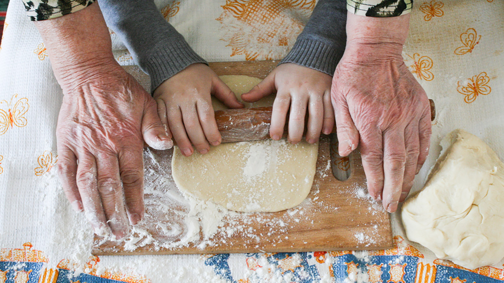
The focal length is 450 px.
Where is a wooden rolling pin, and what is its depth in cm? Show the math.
Location: (254, 123)
Edge pixels: (143, 143), (434, 111)
Span in the image = sqrt((434 - 143)^2 + (143 - 111)^2) = 293 px
Real span ≈ 32.8 cm
Distance = focal length * real span / span in the image = 450 * 32.8 / 293 = 50.4 cm
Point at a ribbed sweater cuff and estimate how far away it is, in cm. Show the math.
Location: (314, 55)
Edge pixels: (289, 52), (340, 59)
Span in the image = sqrt((340 - 289)^2 + (59 - 52)^2) = 51 px
Real span ≈ 6.1 cm
Distance = focal length * real span / span in the image = 450 * 6.1 / 51 = 53.8 cm
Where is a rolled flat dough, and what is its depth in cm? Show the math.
Location: (248, 168)
Edge pixels: (171, 167), (314, 169)
Span in the image = sqrt((314 - 171)^2 + (169 - 167)^2) = 143 px
Real span ≈ 16.4 cm
Distance = focal length * real span / span in the image = 450 * 16.4 / 143 = 51.6 cm
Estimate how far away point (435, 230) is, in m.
0.48
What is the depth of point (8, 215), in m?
0.54
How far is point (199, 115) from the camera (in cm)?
50.3
